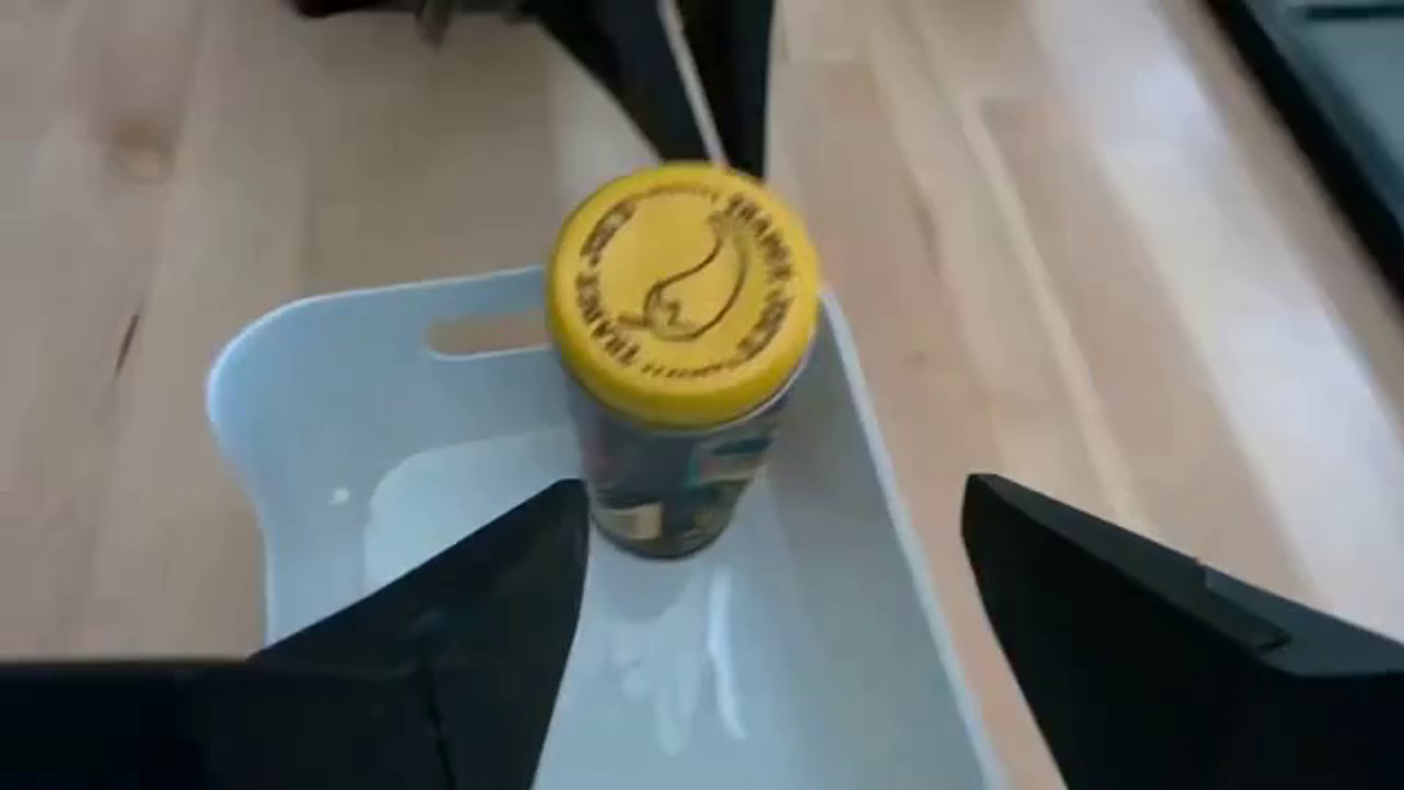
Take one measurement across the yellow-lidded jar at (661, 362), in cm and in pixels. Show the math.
Physical span ≈ 4.6 cm
Edges: (567, 382), (816, 330)
Span in the image = √((816 − 567)² + (382 − 330)²) = 254 px
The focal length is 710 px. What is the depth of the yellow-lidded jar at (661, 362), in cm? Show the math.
Distance from the camera = focal length × physical span ÷ span in the image = 710 × 4.6 ÷ 254 = 12.9 cm
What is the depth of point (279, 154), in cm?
27.3
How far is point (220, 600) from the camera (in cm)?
20.3
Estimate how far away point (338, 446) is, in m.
0.19
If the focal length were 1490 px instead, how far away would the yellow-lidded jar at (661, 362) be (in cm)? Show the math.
Distance from the camera = focal length × physical span ÷ span in the image = 1490 × 4.6 ÷ 254 = 27.0 cm
